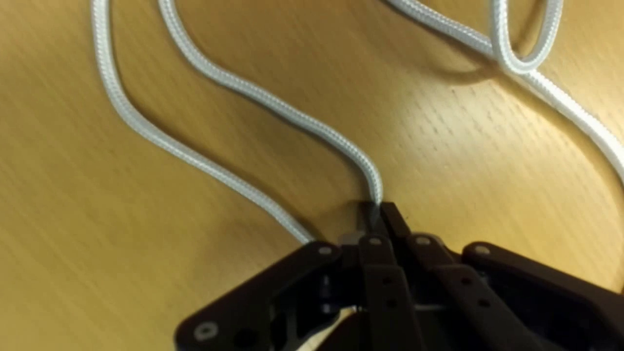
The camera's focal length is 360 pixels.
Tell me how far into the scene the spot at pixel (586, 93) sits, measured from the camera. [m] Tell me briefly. About 0.167 metres.
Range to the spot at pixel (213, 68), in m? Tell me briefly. I'd estimate 0.161 metres.
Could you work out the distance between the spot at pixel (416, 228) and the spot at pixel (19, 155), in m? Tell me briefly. 0.189 metres or so.
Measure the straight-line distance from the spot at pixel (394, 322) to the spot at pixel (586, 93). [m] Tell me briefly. roughly 0.157 metres
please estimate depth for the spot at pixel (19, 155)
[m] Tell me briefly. Roughly 0.165 metres.
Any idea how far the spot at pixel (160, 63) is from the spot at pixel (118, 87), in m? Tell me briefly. Straight line: 0.021 metres.
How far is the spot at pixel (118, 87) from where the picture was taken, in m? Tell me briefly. Roughly 0.161 metres from the viewpoint.
